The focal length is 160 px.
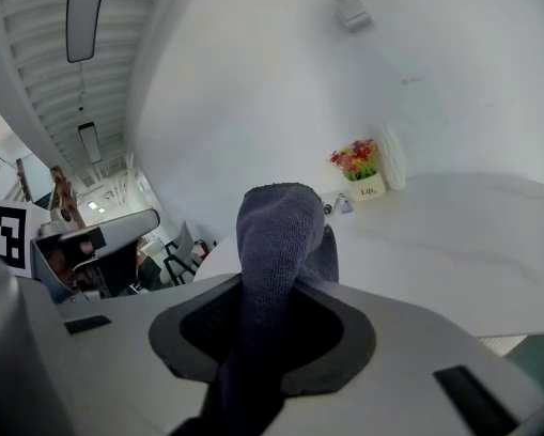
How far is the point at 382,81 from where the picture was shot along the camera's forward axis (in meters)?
0.343

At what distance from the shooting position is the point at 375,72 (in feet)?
1.095

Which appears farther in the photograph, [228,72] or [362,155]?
[228,72]

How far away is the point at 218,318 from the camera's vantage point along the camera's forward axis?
3.01 inches

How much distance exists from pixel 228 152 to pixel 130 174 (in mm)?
3744

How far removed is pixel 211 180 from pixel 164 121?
72.2cm

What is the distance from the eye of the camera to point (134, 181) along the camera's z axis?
2.995m

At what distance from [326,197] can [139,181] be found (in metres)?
3.604

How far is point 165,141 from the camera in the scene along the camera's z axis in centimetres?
124.0

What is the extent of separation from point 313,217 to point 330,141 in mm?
566

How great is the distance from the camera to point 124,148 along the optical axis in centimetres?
226.5

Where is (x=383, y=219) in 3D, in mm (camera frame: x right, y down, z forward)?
(300, 11, 394)

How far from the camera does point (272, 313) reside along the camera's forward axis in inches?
3.43

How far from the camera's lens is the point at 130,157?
91.39 inches

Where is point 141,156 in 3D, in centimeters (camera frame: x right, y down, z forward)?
(-193.3, -86.1, 187.4)

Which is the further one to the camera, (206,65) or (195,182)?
(195,182)

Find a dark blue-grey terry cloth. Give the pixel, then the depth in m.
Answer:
(280, 220), 0.100 m

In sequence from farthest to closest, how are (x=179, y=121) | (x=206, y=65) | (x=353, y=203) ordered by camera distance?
(x=179, y=121)
(x=206, y=65)
(x=353, y=203)
